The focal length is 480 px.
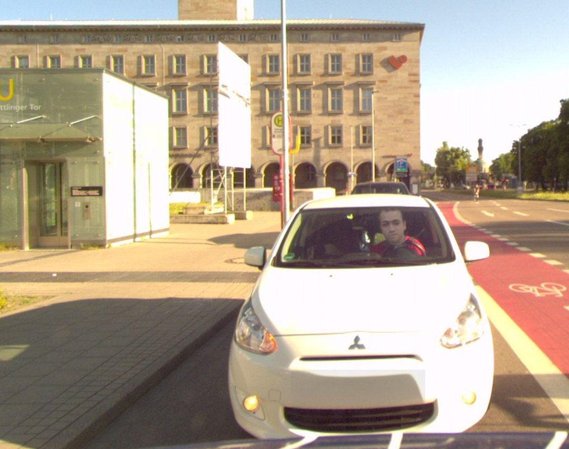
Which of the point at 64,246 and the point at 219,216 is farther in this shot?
the point at 219,216

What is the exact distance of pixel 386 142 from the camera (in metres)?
54.3

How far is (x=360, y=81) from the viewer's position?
177 ft

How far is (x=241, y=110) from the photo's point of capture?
848 inches

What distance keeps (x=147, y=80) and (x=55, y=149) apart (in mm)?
50128

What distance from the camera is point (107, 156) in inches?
502

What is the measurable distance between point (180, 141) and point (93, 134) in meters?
48.8

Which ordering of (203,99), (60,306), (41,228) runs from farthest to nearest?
1. (203,99)
2. (41,228)
3. (60,306)

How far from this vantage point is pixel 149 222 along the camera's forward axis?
14.8 metres

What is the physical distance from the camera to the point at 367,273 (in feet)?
14.5

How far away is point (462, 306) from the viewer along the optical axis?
305 centimetres

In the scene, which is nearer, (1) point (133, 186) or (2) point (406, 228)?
(2) point (406, 228)

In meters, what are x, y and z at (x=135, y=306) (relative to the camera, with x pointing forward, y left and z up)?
(7.25, 1.86, -1.07)

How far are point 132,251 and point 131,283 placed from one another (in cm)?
426

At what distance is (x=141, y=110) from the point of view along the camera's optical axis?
14151 millimetres

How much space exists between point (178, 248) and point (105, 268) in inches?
117

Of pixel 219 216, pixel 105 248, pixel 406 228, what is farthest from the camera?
pixel 219 216

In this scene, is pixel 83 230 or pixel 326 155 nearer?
pixel 83 230

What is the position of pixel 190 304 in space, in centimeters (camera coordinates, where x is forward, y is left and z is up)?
(722, 116, -107)

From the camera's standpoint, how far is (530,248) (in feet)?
35.9

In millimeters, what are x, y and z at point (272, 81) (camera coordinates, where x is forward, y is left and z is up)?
(56369, 804, 16448)

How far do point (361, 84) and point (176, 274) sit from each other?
49008 mm

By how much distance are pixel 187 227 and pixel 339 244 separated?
15.1 metres
